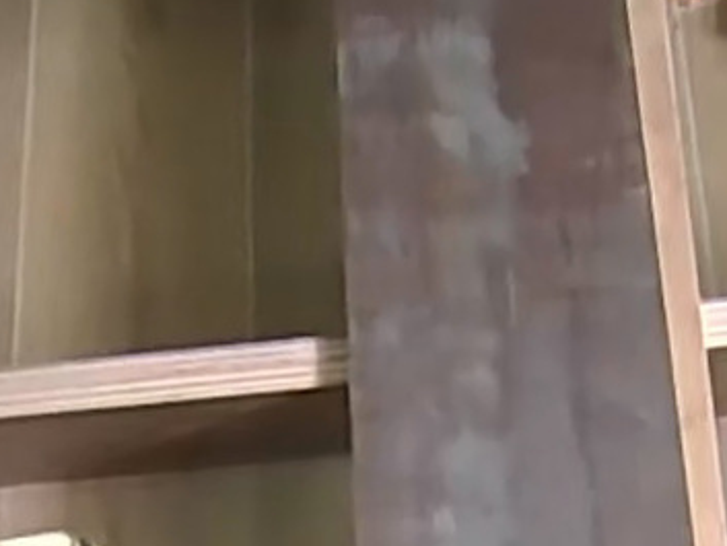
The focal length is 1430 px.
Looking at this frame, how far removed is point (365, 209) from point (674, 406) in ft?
0.88

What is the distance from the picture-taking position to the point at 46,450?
49.44 inches

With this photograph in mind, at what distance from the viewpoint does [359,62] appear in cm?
108.9

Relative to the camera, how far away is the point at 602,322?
99.2 cm

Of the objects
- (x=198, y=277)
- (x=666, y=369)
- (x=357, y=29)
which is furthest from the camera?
(x=198, y=277)

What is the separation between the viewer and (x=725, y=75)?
1.27 m

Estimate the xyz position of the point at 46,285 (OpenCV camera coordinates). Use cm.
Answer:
(-27.6, 1.1, 133.3)

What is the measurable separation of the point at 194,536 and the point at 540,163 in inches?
17.65

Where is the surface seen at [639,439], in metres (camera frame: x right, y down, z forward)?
(0.187, 0.114, 0.962)

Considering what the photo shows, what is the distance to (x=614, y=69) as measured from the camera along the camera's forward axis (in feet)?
3.47

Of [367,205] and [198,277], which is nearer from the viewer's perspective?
[367,205]

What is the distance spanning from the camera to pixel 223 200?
4.362 feet

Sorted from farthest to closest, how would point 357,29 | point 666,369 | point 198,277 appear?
point 198,277 → point 357,29 → point 666,369

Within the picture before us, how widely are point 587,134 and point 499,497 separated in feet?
0.90

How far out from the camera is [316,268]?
1.29 metres

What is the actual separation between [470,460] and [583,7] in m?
0.36

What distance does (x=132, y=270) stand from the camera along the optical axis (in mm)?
1323

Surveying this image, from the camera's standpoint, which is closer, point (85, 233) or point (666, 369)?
point (666, 369)

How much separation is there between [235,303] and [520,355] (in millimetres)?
371

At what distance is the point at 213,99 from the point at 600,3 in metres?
0.42

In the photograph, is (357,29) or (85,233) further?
(85,233)

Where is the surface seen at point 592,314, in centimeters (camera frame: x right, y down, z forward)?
(16.0, 2.9, 99.6)

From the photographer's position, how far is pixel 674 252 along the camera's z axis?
1001 millimetres
